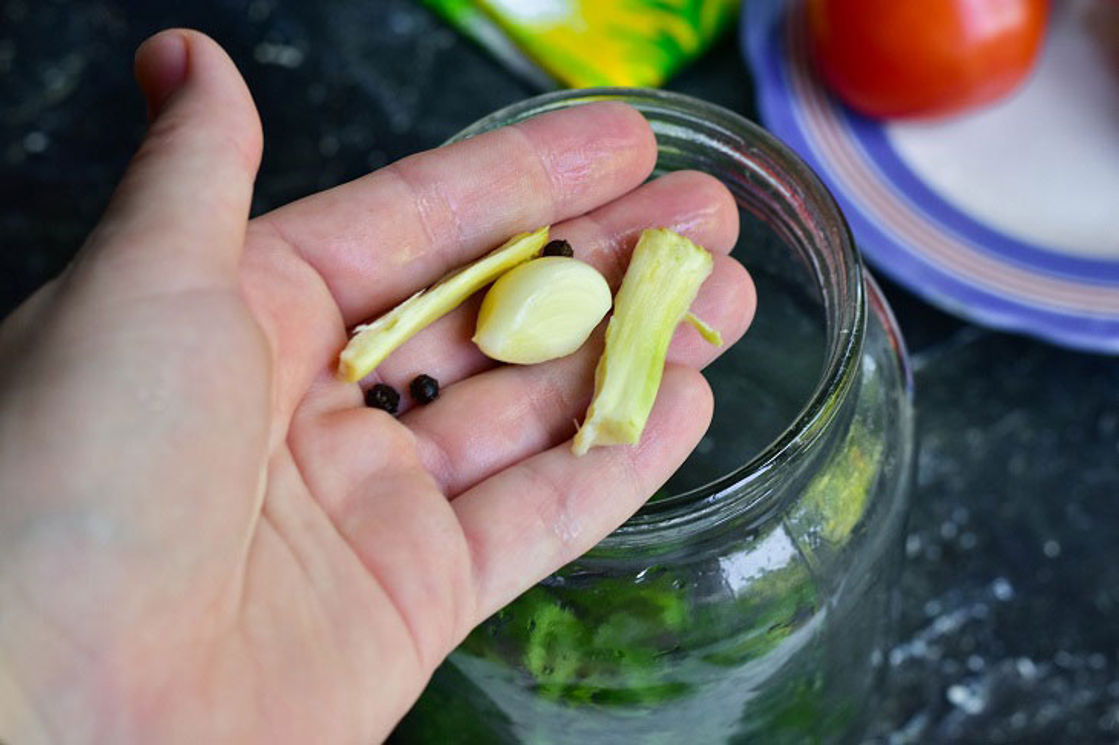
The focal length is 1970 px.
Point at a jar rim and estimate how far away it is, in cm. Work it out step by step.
Location: (840, 331)
Edges: (684, 97), (776, 506)
Size in the image = sqrt((776 - 684)^2 + (506 - 97)^2) = 419 px
True size ≈ 9.0 cm
Distance = focal length * true size / size in the image = 1970 * 9.0 / 419 = 42.3 cm
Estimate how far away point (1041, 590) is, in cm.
54.6
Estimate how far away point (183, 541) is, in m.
0.383
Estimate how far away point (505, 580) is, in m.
0.420
